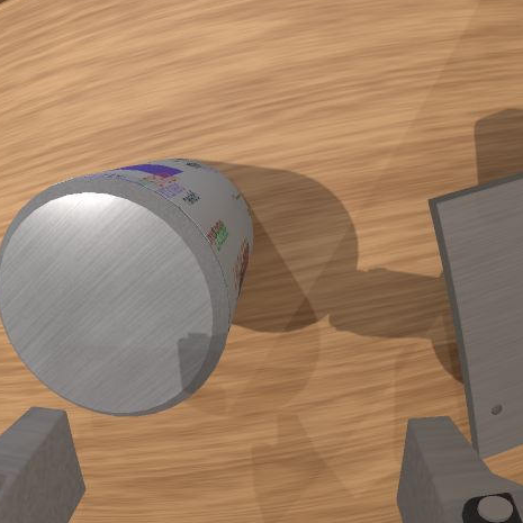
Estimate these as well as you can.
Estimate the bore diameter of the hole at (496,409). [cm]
0.7

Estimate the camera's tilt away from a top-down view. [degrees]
15

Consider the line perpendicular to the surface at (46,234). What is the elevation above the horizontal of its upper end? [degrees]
90

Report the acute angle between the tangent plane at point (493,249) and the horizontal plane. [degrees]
0

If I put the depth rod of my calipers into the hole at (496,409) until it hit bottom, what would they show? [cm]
0.4

